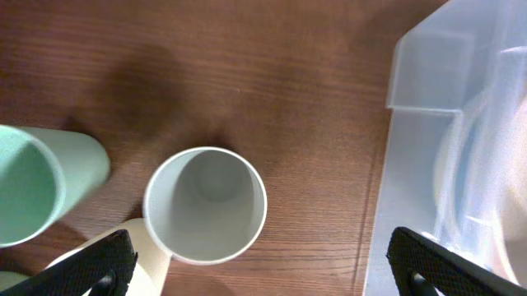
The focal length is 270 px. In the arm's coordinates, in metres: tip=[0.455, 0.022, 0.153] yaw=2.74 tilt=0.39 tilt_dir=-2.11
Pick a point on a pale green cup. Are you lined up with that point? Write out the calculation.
Pale green cup: pixel (53, 160)
Spot straight below the gripper: (255, 190)
Gap right in the picture ≈ -0.125 m
Gap up in the picture ≈ 0.020 m
Picture right, in the arm's axes = (cos(yaw), sin(yaw)) = (cos(2.74), sin(2.74)) = (-0.920, 0.391)
Picture up, in the arm's axes = (-sin(yaw), cos(yaw)) = (-0.391, -0.920)
Move = gap right · picture right + gap up · picture up = -0.125 · (-0.920, 0.391) + 0.020 · (-0.391, -0.920) = (0.107, -0.067) m
Goal = tip + move = (0.455, 0.022) + (0.107, -0.067) = (0.562, -0.045) m
Length of the move = √(0.107² + (-0.067)²) = 0.126 m
Lined up (within 0.02 m)? 0.126 ≥ 0.02, so no
